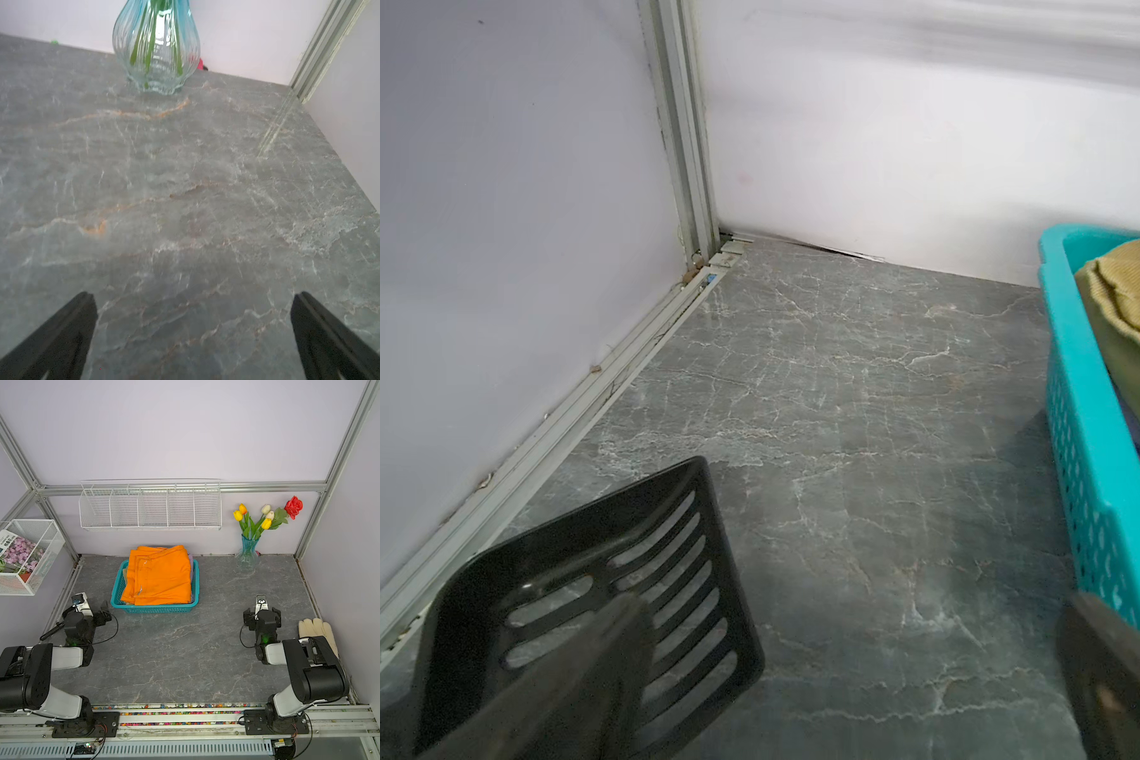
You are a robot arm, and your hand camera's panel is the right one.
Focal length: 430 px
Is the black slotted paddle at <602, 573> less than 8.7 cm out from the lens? no
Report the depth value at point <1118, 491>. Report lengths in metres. 0.107
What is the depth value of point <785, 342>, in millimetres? 337
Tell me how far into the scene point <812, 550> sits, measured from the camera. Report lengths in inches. 8.4
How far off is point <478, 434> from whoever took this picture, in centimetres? 31.0
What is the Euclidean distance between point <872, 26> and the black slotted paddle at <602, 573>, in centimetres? 40.5
